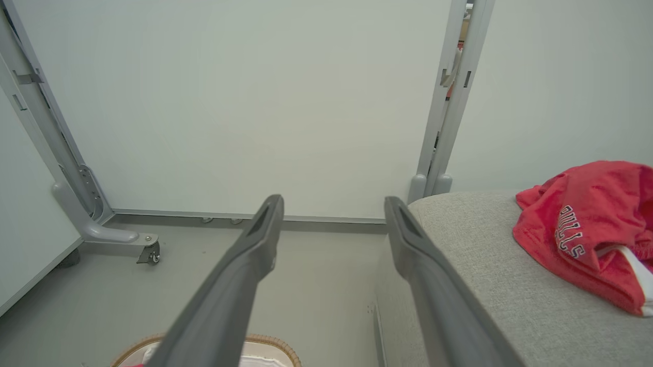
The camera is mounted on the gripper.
I want to know how far the jersey at (582, 234) is from pixel (556, 331). Report lengths in millimetres. Digits only.
=> 90
Find the depth of the jersey at (582, 234). Report lengths in millimetres. Digits only.
=> 217
Pixel (605, 316) — depth (millimetres)? Digits only.
=> 198
Find the distance between pixel (556, 331) and the camera. Report lengths in millimetres. Digits only.
=> 198
Find the distance between pixel (60, 265) and the camera. Report lengths in millimetres. Digits only.
=> 694
How far does pixel (347, 353) lie from the point of view of this shot (millimetres)? Digits only.
=> 509
Estimate the camera's range to pixel (583, 64). Report lengths in millimetres. Digits only.
=> 539
please estimate depth for pixel (156, 133)
Report lengths in millimetres. Digits only.
=> 684
